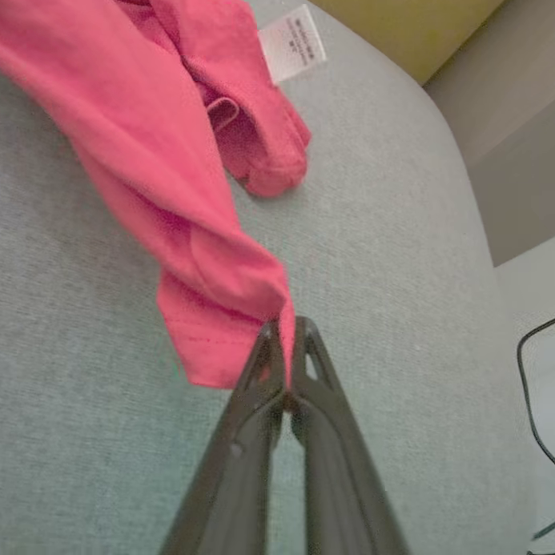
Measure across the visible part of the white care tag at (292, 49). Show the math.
Physical size ≈ 3.1 cm
Edges: (278, 19), (302, 71)
Size in the image = √((302 − 278)² + (71 − 19)²) = 57 px
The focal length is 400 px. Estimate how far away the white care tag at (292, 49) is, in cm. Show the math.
Distance from the camera = focal length × physical size ÷ size in the image = 400 × 3.1 ÷ 57 = 21.8 cm
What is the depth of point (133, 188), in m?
0.142
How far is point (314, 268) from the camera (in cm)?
22.2
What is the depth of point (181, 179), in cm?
13.6
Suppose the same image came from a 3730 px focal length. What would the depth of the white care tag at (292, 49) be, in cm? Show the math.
Distance from the camera = focal length × physical size ÷ size in the image = 3730 × 3.1 ÷ 57 = 202.9 cm
